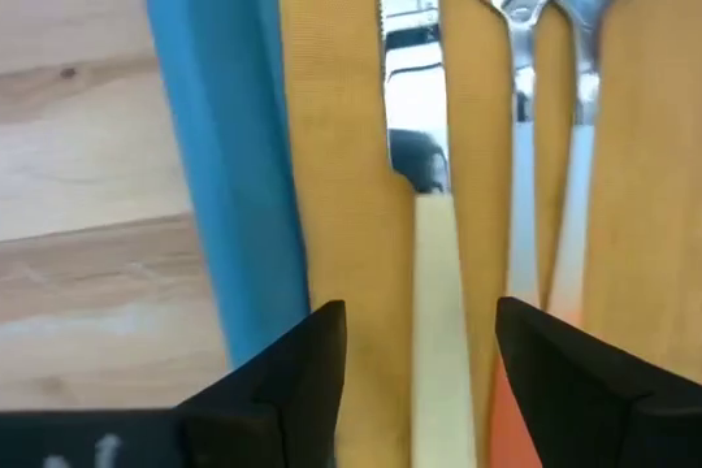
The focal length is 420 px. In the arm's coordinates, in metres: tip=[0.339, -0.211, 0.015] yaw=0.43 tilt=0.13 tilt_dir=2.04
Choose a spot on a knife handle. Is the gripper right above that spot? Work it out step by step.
Knife handle: at (434, 377)
Spot straight below the gripper: (416, 301)
Gap right in the picture ≈ 0.006 m
Gap up in the picture ≈ -0.021 m
Picture right, in the arm's axes = (cos(yaw), sin(yaw)) = (cos(0.43), sin(0.43)) = (0.909, 0.417)
Picture up, in the arm's axes = (-sin(yaw), cos(yaw)) = (-0.417, 0.909)
Move = gap right × picture right + gap up × picture up = 0.006 × (0.909, 0.417) + (-0.021) × (-0.417, 0.909) = (0.014, -0.017) m
Goal = tip + move = (0.339, -0.211) + (0.014, -0.017) = (0.353, -0.228) m
Length of the move = √(0.014² + (-0.017)²) = 0.022 m
Lined up (within 0.02 m)? 0.022 ≥ 0.02, so no
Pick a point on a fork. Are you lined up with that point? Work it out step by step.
Fork: at (523, 118)
Spot straight below the gripper: (416, 301)
Gap right in the picture ≈ 0.029 m
Gap up in the picture ≈ 0.049 m
Picture right, in the arm's axes = (cos(yaw), sin(yaw)) = (cos(0.43), sin(0.43)) = (0.909, 0.417)
Picture up, in the arm's axes = (-sin(yaw), cos(yaw)) = (-0.417, 0.909)
Move = gap right × picture right + gap up × picture up = 0.029 × (0.909, 0.417) + 0.049 × (-0.417, 0.909) = (0.006, 0.057) m
Goal = tip + move = (0.339, -0.211) + (0.006, 0.057) = (0.345, -0.154) m
Length of the move = √(0.006² + 0.057²) = 0.057 m
Lined up (within 0.02 m)? 0.057 ≥ 0.02, so no
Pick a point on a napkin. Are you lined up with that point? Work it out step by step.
Napkin: at (337, 155)
Spot straight below the gripper: (416, 301)
Gap right in the picture ≈ -0.021 m
Gap up in the picture ≈ 0.040 m
Picture right, in the arm's axes = (cos(yaw), sin(yaw)) = (cos(0.43), sin(0.43)) = (0.909, 0.417)
Picture up, in the arm's axes = (-sin(yaw), cos(yaw)) = (-0.417, 0.909)
Move = gap right × picture right + gap up × picture up = -0.021 × (0.909, 0.417) + 0.040 × (-0.417, 0.909) = (-0.036, 0.028) m
Goal = tip + move = (0.339, -0.211) + (-0.036, 0.028) = (0.303, -0.183) m
Length of the move = √((-0.036)² + 0.028²) = 0.046 m
Lined up (within 0.02 m)? 0.046 ≥ 0.02, so no
